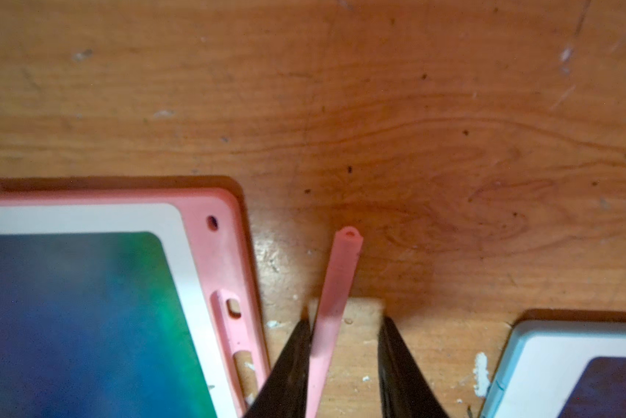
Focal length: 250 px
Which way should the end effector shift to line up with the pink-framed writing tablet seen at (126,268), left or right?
It's left for the pink-framed writing tablet seen at (126,268).
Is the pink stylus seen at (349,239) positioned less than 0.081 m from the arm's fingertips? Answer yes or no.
Yes
